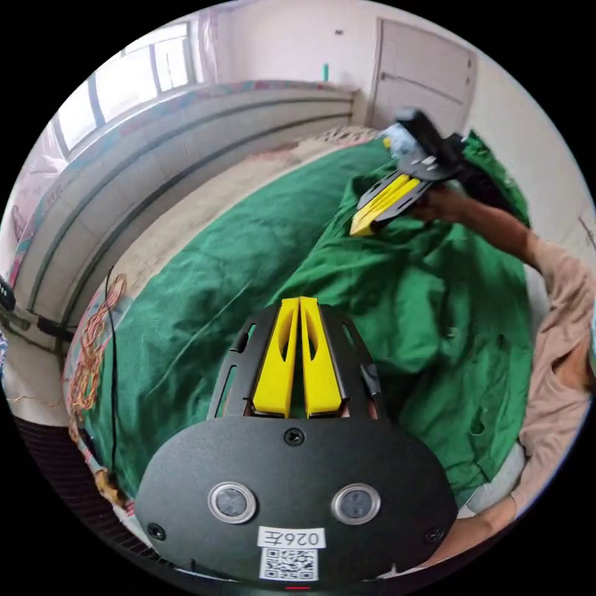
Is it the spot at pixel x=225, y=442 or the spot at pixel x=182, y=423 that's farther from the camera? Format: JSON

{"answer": "spot at pixel x=182, y=423"}

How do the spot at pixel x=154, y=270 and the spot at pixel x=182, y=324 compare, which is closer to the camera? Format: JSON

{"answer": "spot at pixel x=182, y=324"}

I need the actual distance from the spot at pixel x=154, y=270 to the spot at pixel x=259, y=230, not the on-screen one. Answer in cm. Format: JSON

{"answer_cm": 29.9}

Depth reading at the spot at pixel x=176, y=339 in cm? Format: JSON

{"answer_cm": 26.5}

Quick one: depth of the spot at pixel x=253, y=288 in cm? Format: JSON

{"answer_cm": 32.4}

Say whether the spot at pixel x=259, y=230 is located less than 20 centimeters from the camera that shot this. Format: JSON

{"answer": false}

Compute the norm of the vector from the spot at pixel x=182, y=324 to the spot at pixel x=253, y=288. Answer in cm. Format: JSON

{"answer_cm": 15.1}

